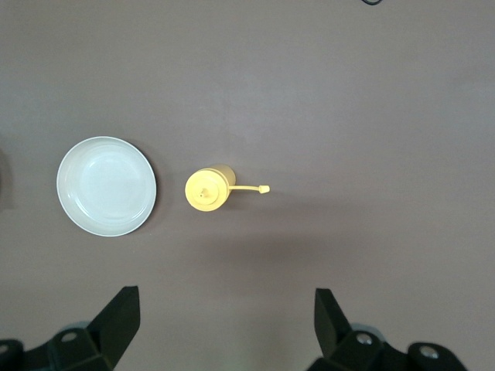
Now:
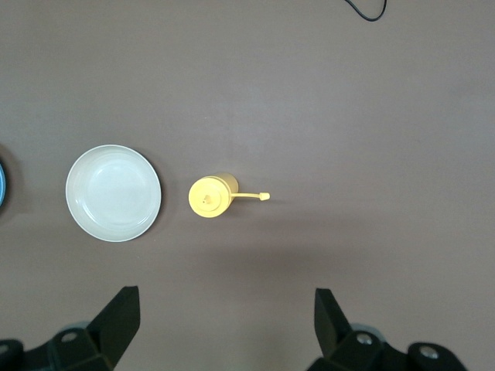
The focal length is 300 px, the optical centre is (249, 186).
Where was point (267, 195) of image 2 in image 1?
[267, 188]
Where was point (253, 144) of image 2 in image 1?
[250, 134]
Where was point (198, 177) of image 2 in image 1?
[194, 169]
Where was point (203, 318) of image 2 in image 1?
[201, 311]
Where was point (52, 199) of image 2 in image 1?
[43, 194]
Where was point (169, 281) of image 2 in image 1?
[166, 275]
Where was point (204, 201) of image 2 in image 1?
[201, 194]
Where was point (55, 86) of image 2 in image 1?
[42, 76]
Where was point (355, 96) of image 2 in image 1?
[355, 84]
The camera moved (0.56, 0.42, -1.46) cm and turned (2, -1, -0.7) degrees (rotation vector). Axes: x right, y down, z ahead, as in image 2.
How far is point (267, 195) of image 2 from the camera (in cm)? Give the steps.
Same point in image 1: (267, 188)
Lens distortion: small
With the camera's turn undone = (267, 188) rotated by (-2, 1, 0.7) degrees = (272, 199)
Shift in x = 272 - 267 = 5 px, too small to triangulate
Depth by eye ~ 44.9 cm
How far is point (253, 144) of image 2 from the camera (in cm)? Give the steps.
Same point in image 1: (250, 134)
Lens distortion: small
With the camera's turn undone = (250, 134) rotated by (-2, 1, 0.7) degrees = (256, 145)
Shift in x = 256 - 253 = 3 px, too small to triangulate
Depth by eye ~ 60.6 cm
